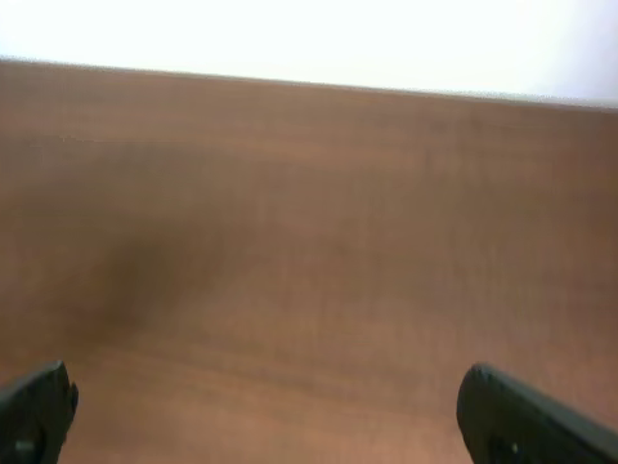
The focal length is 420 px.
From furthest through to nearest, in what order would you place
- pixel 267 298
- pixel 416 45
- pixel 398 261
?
pixel 416 45
pixel 398 261
pixel 267 298

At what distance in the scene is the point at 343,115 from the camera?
21.72 inches

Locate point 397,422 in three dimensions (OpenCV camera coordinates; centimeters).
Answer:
(7.0, 15.3, 34.5)

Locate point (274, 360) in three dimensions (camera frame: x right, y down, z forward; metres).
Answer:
(-0.031, 0.113, 0.366)

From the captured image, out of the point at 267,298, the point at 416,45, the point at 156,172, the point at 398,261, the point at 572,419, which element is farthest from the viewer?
the point at 416,45

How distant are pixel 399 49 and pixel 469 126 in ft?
0.43

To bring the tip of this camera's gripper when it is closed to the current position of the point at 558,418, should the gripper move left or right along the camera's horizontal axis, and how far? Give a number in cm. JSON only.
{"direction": "right", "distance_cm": 5.0}

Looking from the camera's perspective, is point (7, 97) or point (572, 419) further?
point (7, 97)

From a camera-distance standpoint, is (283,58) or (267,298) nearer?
(267,298)

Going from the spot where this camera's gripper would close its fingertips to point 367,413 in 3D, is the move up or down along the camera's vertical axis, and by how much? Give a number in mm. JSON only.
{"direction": "down", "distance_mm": 113}

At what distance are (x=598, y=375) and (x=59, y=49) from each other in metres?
0.75

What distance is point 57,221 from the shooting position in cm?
43.6

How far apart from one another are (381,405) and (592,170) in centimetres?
37.9

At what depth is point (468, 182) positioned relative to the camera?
0.50 metres

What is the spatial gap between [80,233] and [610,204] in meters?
0.58

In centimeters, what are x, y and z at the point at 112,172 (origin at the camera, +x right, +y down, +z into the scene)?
(-23.6, -7.2, 48.0)

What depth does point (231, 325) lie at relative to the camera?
1.252 ft

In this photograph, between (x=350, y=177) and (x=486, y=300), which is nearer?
(x=486, y=300)

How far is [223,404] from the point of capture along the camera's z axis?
34.3 centimetres

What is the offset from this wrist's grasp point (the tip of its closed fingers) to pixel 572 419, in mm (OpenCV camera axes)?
(52, -5, -23)

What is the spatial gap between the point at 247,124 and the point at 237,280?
0.741ft

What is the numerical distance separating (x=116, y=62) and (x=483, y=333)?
1.930 ft

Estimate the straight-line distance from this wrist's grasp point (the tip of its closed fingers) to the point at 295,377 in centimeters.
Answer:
28.0

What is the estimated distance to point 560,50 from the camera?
0.52 metres

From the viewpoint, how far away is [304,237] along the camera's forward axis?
1.448 feet

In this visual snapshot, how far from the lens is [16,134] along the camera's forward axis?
0.51 metres

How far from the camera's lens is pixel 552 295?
0.42 meters
